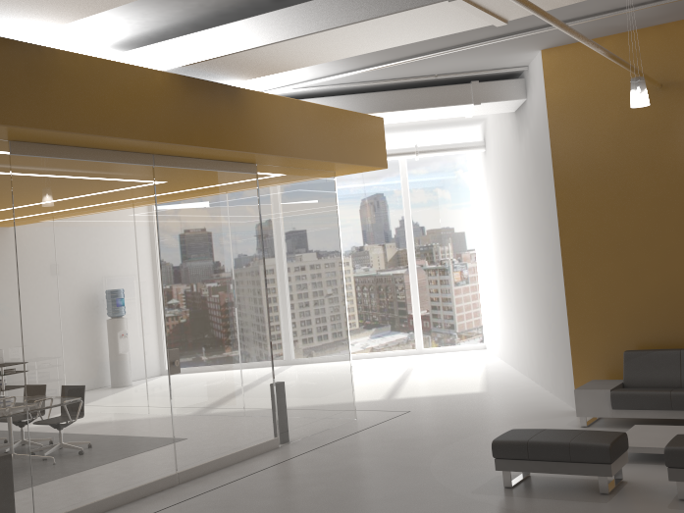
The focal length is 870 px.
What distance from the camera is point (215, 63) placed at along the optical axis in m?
8.25

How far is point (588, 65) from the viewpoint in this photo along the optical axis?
10622 mm

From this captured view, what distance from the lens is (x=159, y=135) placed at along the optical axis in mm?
8026

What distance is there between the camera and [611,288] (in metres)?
10.6

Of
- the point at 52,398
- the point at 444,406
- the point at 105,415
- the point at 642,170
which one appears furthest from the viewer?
the point at 444,406

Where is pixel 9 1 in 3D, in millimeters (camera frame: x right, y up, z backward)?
(-2408, 1846, -6178)

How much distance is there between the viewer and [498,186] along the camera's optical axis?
15281 millimetres

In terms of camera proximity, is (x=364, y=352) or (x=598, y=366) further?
(x=364, y=352)

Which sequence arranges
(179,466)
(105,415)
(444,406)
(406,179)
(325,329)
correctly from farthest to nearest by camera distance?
(406,179) → (444,406) → (325,329) → (179,466) → (105,415)

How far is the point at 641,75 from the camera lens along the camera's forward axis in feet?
30.6

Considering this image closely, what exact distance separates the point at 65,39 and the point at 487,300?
11485mm

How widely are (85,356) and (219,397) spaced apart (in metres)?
1.90

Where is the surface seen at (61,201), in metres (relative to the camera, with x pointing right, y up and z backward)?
(-2.48, 0.49, -7.61)

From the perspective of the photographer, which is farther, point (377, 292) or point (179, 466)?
point (377, 292)

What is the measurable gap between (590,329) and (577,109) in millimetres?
2693

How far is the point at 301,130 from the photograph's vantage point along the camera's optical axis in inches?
397

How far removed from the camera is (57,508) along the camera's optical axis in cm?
735

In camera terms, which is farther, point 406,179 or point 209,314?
point 406,179

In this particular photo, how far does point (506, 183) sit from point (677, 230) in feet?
14.5

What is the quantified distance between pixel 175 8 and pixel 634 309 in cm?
632

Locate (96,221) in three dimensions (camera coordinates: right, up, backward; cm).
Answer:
(-226, 33, -795)

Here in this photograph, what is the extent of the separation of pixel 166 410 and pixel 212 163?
270cm

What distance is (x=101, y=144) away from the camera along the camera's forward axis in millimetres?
7810
